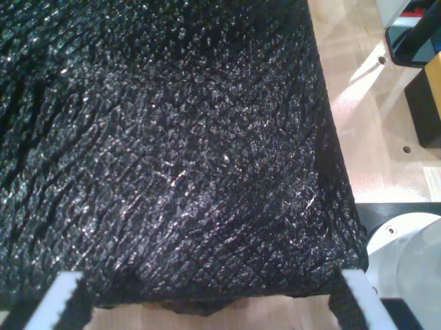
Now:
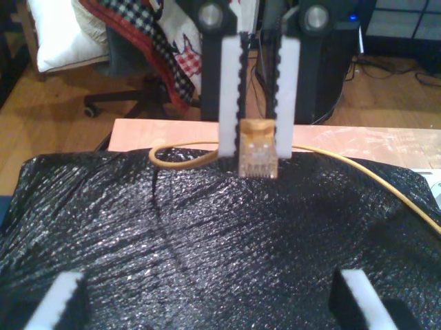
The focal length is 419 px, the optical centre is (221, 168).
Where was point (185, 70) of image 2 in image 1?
out of view
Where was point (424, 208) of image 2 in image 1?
out of view
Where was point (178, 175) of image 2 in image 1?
out of view
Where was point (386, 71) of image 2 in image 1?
out of view
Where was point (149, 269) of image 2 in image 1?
out of view
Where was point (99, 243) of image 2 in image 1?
out of view
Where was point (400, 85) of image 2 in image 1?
out of view
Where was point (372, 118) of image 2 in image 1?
out of view
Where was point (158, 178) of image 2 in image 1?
out of view
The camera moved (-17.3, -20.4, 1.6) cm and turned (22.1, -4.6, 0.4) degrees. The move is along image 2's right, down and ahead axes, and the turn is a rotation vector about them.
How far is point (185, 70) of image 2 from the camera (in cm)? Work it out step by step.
Match in image 1: out of view, so can't triangulate
Depth by eye ≈ 127.9 cm
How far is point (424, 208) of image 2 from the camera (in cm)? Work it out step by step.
Match in image 1: out of view, so can't triangulate
Depth by eye ≈ 50.8 cm
